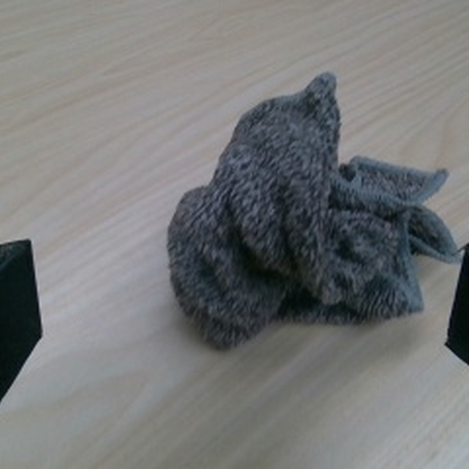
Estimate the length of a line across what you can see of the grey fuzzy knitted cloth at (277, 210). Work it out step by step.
Real size: about 11.9 cm
Edge pixels: (168, 230), (443, 180)
Size in the image = sqrt((443 - 168)^2 + (230 - 180)^2) = 280 px
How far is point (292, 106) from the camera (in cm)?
15.7
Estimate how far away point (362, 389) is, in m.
0.181
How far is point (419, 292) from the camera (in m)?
0.191
